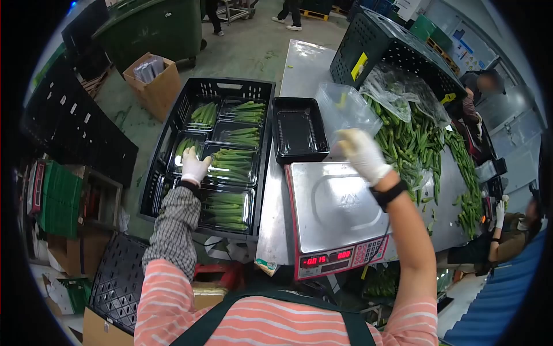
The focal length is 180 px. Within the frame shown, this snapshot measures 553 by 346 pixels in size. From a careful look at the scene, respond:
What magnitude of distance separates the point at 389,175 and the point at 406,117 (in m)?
0.386

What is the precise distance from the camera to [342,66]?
2.097ft

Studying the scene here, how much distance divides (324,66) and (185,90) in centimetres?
67.2

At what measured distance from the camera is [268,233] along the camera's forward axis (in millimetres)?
474

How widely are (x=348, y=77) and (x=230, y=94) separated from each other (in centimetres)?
50.5

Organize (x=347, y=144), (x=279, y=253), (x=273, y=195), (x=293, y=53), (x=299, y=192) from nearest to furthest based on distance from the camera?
(x=347, y=144) < (x=299, y=192) < (x=279, y=253) < (x=273, y=195) < (x=293, y=53)

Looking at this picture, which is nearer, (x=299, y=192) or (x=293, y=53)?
(x=299, y=192)

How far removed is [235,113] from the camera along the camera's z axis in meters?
0.714

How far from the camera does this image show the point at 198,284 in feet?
2.217

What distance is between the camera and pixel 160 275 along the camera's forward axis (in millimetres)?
202

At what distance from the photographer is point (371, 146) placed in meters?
0.308

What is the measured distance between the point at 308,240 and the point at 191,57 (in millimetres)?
2187

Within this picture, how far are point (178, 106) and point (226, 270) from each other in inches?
38.63

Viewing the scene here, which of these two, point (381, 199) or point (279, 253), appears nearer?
point (381, 199)

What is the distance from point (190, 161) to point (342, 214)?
0.411m

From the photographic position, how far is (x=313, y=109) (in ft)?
1.772

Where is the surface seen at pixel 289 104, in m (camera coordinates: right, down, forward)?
(0.022, -0.240, 0.573)

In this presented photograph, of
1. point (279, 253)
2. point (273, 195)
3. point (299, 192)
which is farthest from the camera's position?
point (273, 195)

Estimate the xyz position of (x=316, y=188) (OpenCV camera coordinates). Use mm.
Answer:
(83, 34, 424)

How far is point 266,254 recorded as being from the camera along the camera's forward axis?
45.3 cm

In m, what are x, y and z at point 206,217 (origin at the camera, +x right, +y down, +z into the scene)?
(-0.253, 0.142, 0.530)

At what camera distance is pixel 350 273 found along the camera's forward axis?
1.150 meters
